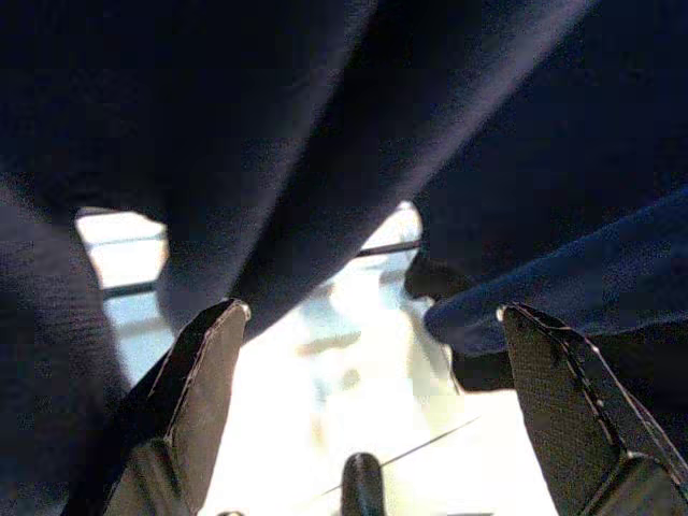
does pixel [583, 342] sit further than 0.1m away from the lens No.
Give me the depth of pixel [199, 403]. 0.077m.
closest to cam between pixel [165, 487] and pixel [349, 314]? Pixel [165, 487].
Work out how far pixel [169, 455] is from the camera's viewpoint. 0.066m.
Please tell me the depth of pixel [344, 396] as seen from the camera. 0.758m.
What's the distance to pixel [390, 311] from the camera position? 0.811m.
